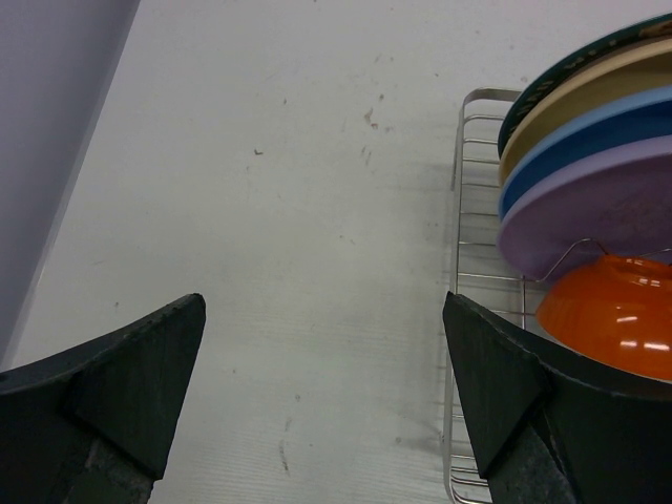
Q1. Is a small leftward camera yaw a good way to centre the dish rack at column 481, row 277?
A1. No

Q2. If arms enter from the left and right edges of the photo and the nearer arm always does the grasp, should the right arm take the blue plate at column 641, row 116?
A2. Yes

